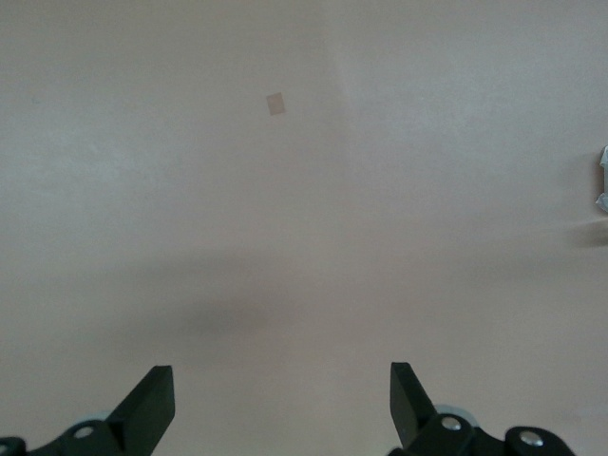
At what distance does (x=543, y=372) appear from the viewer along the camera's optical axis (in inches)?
23.73

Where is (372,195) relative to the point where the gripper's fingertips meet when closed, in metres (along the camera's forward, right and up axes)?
(0.406, 0.112, 0.119)

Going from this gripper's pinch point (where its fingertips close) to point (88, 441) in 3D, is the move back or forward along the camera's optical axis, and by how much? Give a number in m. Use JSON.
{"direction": "back", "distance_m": 0.064}

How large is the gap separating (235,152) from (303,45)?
18.8 centimetres

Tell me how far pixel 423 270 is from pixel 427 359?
152 millimetres

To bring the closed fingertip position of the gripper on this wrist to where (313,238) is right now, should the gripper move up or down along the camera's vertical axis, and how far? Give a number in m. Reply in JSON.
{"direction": "up", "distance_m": 0.052}

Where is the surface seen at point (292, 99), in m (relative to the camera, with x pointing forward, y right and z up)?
(0.553, -0.022, 0.200)

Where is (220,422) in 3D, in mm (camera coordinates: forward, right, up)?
(637, -150, -331)

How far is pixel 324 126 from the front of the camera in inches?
21.94

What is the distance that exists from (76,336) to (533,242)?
76.6 cm

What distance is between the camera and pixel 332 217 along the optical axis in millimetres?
577

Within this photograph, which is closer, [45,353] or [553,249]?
[553,249]

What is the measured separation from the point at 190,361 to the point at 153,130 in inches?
15.05

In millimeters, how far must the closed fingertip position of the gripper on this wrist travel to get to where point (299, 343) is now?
462

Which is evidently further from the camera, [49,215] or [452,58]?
[49,215]

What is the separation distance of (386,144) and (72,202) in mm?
505

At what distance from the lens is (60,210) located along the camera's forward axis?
59.0cm

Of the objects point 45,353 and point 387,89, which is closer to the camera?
point 387,89

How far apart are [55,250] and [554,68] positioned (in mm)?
823

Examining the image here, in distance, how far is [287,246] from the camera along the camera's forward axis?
0.59 m

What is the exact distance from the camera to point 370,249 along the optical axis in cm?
58.2

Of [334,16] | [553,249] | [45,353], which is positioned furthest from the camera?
[45,353]

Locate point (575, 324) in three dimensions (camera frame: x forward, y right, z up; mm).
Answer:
(589, 433, -149)

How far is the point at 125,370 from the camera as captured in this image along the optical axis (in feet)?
2.06

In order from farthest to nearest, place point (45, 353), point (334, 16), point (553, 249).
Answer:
point (45, 353)
point (553, 249)
point (334, 16)

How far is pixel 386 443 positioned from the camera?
2.069ft

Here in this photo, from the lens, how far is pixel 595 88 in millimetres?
535
